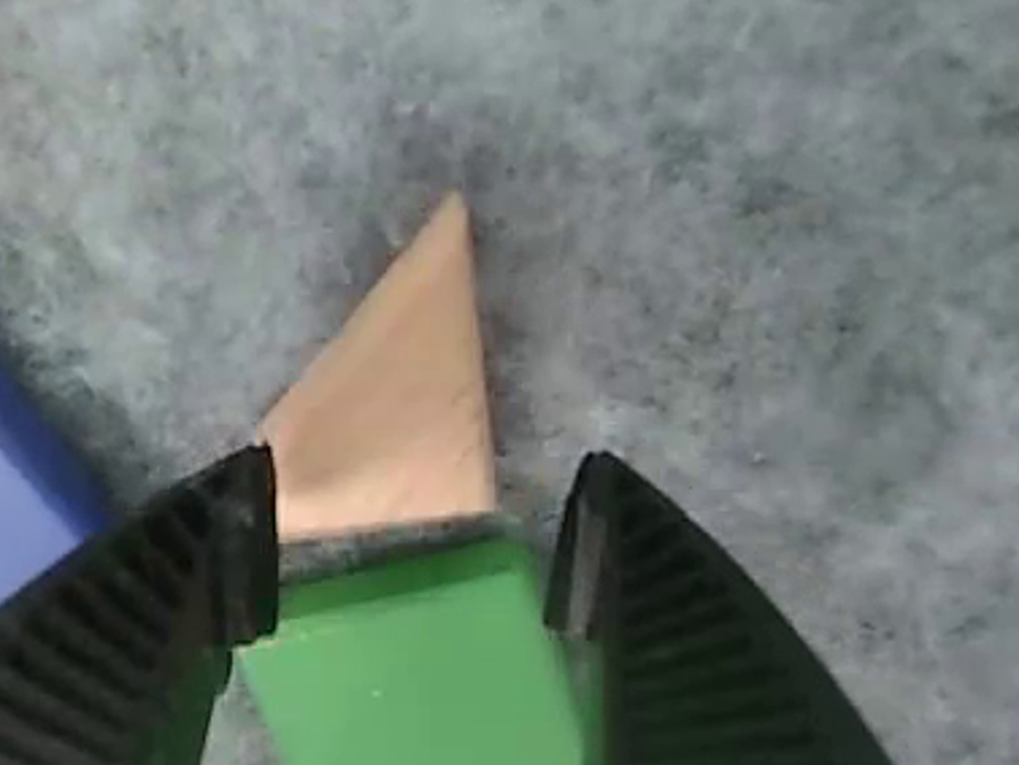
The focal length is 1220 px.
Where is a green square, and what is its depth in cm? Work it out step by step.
Pixel: (412, 712)
Endpoints: (261, 708), (563, 663)
Size in pixels = √((563 − 261)² + (708 − 663)²) = 305 px
Actual size ≈ 3.5 cm
Depth = focal length × actual size ÷ size in pixels = 1220 × 3.5 ÷ 305 = 14.0 cm
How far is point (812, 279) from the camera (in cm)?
12.4
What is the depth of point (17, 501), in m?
0.129
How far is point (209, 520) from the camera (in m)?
0.112
